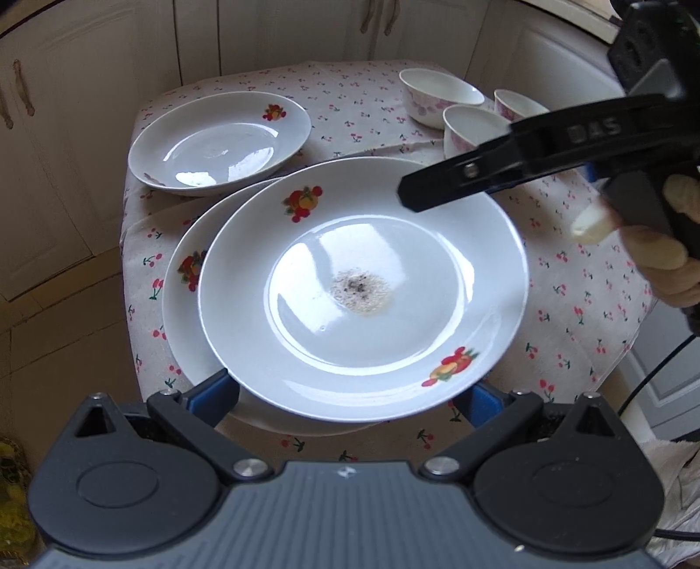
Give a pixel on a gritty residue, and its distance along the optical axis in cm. (361,291), 18.9 cm
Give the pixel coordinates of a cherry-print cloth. (569,307)
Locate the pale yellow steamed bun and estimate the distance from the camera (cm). pale yellow steamed bun not visible
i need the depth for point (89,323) 73.2 cm
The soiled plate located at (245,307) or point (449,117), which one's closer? the soiled plate located at (245,307)
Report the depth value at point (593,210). 12.6 cm
